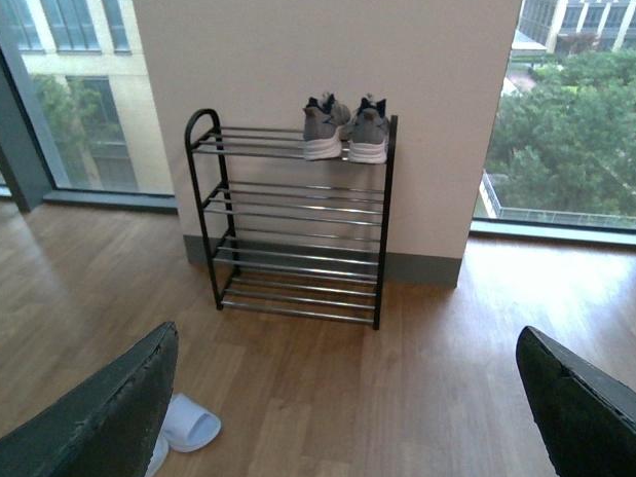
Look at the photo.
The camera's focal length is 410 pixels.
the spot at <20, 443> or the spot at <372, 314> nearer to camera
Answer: The spot at <20, 443>
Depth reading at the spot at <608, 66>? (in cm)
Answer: 120.9 centimetres
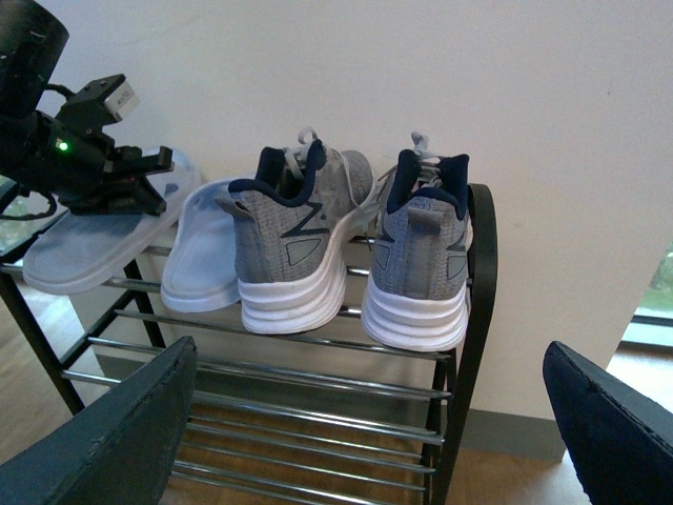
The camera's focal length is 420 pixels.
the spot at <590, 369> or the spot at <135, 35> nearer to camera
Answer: The spot at <590, 369>
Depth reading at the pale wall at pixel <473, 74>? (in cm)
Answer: 46.1 centimetres
